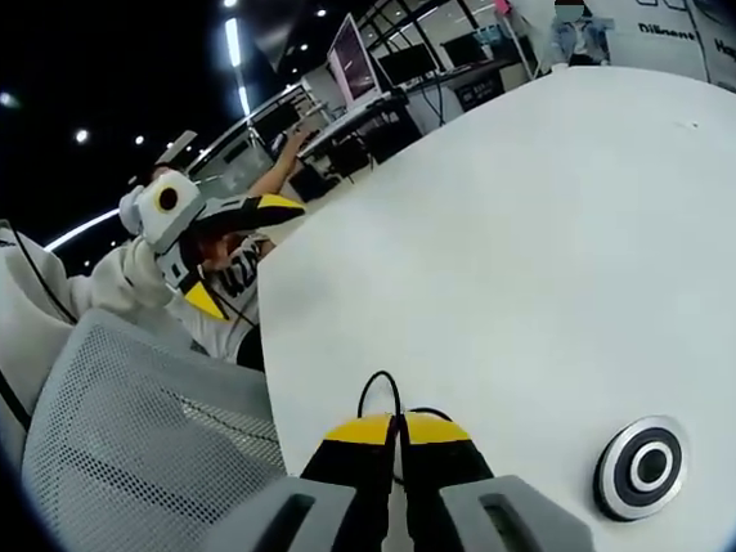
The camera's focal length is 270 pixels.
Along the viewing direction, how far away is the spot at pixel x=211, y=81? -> 2.785 m.
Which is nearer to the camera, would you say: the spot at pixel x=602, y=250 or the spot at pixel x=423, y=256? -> The spot at pixel x=602, y=250.
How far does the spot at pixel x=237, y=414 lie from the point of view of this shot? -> 0.184 m.
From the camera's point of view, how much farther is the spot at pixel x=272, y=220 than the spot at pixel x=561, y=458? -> 0.181 m.
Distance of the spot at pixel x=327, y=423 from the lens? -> 0.156 m.
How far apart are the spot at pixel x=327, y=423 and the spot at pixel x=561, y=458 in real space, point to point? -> 0.137 m.
